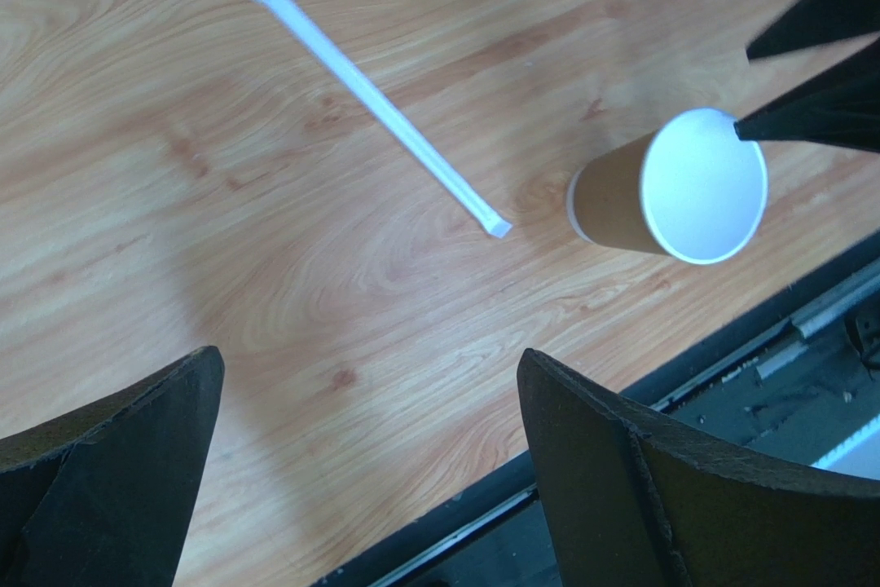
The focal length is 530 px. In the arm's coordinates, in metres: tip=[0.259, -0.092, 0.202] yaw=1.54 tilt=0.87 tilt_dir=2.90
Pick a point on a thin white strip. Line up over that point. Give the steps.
Thin white strip: pixel (446, 178)
Spot straight below the gripper: (299, 317)
Error right in the image: about 0.097 m
Error up in the image: about 0.093 m
Image right, in the arm's axes = (cos(yaw), sin(yaw)) = (cos(1.54), sin(1.54)) = (0.031, 1.000)
Image up, in the arm's axes = (-sin(yaw), cos(yaw)) = (-1.000, 0.031)
Move = error right * image right + error up * image up = 0.097 * (0.031, 1.000) + 0.093 * (-1.000, 0.031) = (-0.090, 0.100) m
Goal = tip + move = (0.259, -0.092) + (-0.090, 0.100) = (0.169, 0.008) m
Distance to move = sqrt((-0.090)^2 + 0.100^2) = 0.135 m
Lined up to begin with (within 0.02 m)? 0.135 >= 0.02, so no
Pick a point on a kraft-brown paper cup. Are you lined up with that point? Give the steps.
Kraft-brown paper cup: pixel (667, 196)
Spot straight below the gripper: (299, 317)
Error right in the image: about 0.197 m
Error up in the image: about 0.073 m
Image right, in the arm's axes = (cos(yaw), sin(yaw)) = (cos(1.54), sin(1.54)) = (0.031, 1.000)
Image up, in the arm's axes = (-sin(yaw), cos(yaw)) = (-1.000, 0.031)
Move = error right * image right + error up * image up = 0.197 * (0.031, 1.000) + 0.073 * (-1.000, 0.031) = (-0.067, 0.199) m
Goal = tip + move = (0.259, -0.092) + (-0.067, 0.199) = (0.192, 0.107) m
Distance to move = sqrt((-0.067)^2 + 0.199^2) = 0.210 m
Lined up (within 0.02 m)? 0.210 >= 0.02, so no
